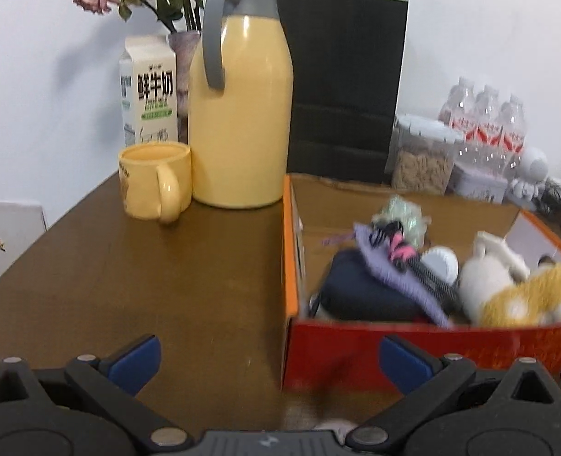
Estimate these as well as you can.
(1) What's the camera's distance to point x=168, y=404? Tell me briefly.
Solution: Point x=168, y=404 sits 7.7 in from the camera.
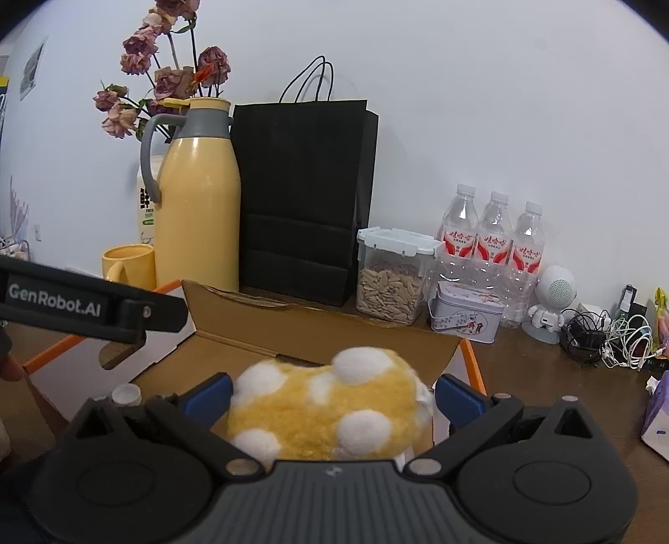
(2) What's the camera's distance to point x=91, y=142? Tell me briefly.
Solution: Point x=91, y=142 sits 27.7 in from the camera.
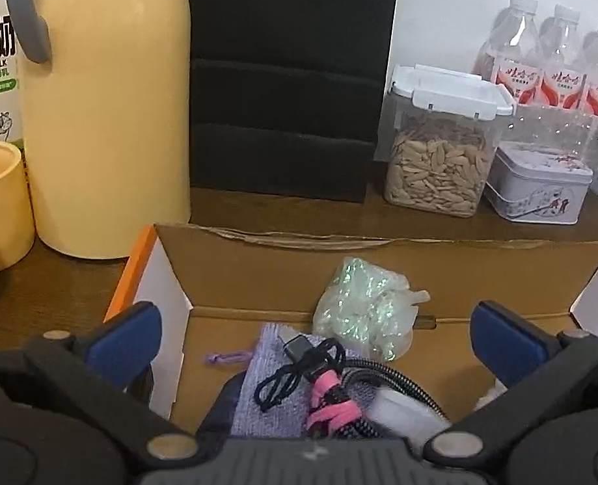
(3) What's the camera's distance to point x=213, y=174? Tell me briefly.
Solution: Point x=213, y=174 sits 18.7 in from the camera.
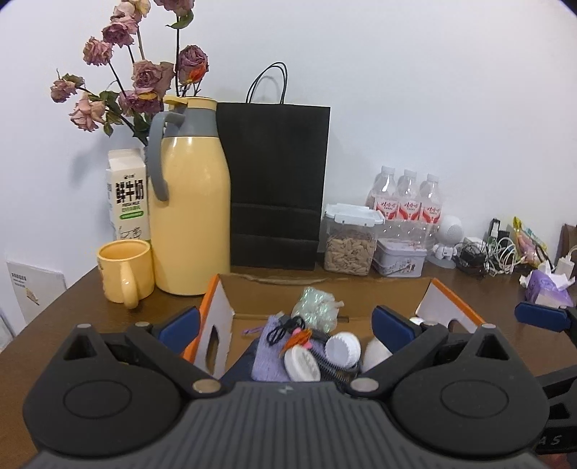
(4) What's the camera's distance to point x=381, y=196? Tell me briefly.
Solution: Point x=381, y=196 sits 23.4 in from the camera.
